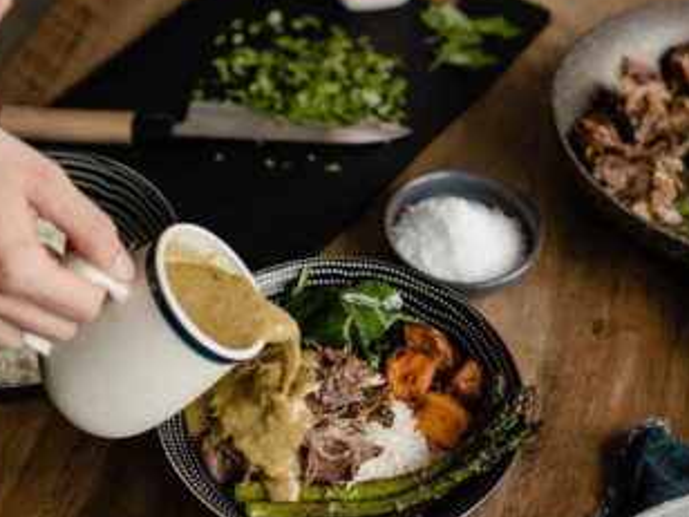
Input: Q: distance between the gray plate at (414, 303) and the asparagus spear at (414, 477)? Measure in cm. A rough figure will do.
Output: 13 centimeters
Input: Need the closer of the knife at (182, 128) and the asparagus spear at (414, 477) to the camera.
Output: the asparagus spear
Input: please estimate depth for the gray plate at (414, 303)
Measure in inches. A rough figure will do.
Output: 42 inches
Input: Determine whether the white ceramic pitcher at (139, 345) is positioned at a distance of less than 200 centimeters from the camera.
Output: yes
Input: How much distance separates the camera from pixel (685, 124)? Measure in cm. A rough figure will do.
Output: 122 centimeters
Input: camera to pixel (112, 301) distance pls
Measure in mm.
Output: 906 millimeters
